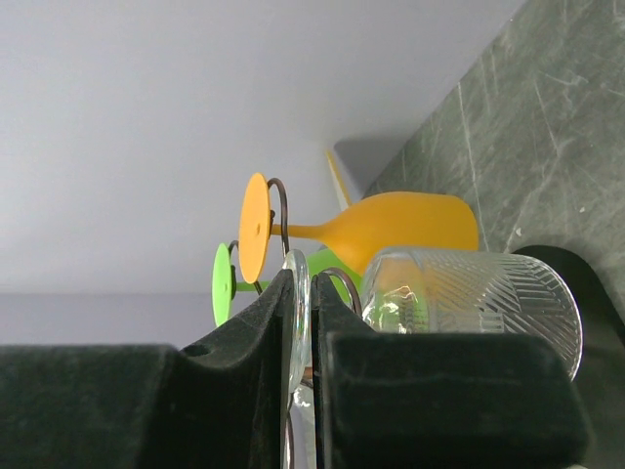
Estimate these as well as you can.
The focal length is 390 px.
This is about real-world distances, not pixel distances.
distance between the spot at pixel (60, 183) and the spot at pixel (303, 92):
42 cm
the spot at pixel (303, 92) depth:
55 cm
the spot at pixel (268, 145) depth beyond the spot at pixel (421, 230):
34 cm
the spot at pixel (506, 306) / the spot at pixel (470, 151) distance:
44 cm
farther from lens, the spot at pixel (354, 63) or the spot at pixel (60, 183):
the spot at pixel (60, 183)
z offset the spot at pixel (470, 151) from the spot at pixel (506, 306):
39 cm
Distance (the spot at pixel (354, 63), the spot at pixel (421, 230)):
33 cm
